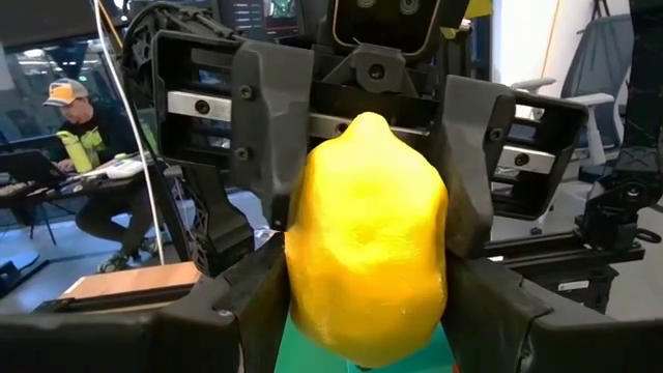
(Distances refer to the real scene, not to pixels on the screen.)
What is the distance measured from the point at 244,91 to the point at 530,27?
10.543 ft

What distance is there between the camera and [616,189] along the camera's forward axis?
1.532 ft

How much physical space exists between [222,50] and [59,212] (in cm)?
439.0

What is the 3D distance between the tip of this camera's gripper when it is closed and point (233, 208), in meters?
0.43

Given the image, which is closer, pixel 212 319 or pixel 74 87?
pixel 212 319

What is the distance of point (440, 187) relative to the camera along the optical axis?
0.09 metres

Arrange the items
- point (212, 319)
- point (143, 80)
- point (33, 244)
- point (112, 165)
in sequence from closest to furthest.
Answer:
1. point (212, 319)
2. point (143, 80)
3. point (112, 165)
4. point (33, 244)

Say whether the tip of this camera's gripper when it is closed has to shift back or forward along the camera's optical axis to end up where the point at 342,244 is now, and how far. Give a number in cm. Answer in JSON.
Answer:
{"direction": "back", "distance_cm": 2.6}

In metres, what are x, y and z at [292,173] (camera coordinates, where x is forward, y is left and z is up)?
(0.091, 0.011, 0.004)

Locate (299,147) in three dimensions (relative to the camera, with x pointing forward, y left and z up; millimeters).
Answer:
(99, 10, 13)

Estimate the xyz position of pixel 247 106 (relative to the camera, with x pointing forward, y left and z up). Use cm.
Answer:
(13.2, 3.4, 3.3)

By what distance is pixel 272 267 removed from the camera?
0.08m

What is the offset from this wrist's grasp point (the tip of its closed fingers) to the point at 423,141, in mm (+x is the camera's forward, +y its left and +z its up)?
(31, -27, 40)

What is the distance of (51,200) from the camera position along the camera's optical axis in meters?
1.81

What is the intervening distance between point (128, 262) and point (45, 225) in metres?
1.72

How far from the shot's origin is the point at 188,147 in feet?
0.50

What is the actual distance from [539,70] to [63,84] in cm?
345.5

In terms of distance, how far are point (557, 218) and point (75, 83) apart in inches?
124.49

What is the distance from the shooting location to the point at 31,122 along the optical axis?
306.7cm

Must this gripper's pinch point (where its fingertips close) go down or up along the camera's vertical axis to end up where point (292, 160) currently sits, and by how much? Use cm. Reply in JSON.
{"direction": "up", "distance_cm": 2.8}

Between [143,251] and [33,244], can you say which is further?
[33,244]

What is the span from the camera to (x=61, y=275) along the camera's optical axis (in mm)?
2573

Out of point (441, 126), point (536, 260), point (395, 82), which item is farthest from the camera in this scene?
point (536, 260)

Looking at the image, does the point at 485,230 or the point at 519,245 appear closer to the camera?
the point at 485,230

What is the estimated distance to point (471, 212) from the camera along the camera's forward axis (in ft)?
0.29

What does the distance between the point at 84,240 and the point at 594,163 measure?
156.25 inches

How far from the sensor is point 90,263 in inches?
105.22
